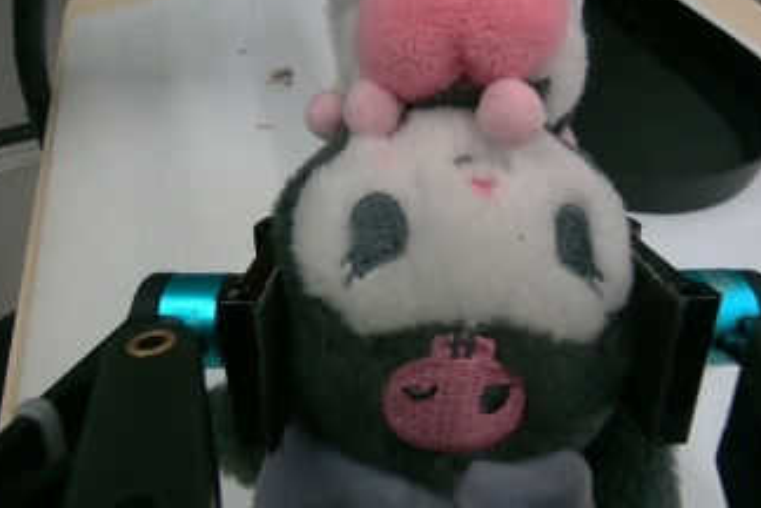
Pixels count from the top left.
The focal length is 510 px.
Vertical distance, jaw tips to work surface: 139 mm
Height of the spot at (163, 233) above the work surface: 0 mm
